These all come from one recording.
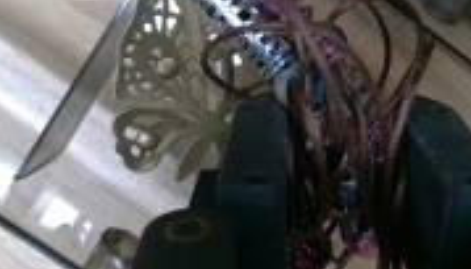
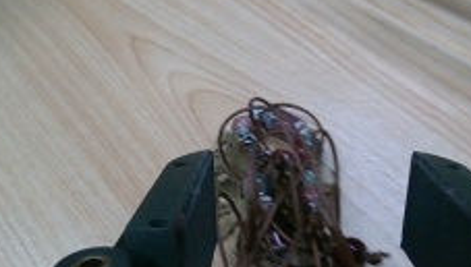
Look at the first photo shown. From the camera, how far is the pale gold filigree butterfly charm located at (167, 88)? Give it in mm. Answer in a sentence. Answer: The estimated depth of the pale gold filigree butterfly charm located at (167, 88) from the camera is 125 millimetres.
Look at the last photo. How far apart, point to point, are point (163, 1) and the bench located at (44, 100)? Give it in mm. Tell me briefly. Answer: Point (163, 1) and the bench located at (44, 100) are 70 millimetres apart.
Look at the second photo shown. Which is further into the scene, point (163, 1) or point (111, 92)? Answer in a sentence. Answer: Given point (163, 1) and point (111, 92), the farther one from the lens is point (163, 1).
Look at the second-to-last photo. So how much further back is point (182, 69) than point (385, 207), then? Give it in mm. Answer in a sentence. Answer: The camera's distance to point (182, 69) is greater than its distance to point (385, 207) by 31 millimetres.
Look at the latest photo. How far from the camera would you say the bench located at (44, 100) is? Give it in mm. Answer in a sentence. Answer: Looking through the camera, the bench located at (44, 100) is about 190 millimetres away.
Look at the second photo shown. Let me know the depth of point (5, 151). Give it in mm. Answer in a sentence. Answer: Seen from the camera, point (5, 151) lies at a depth of 176 millimetres.
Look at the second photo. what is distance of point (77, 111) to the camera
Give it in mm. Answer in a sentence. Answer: Seen from the camera, point (77, 111) lies at a depth of 182 millimetres.
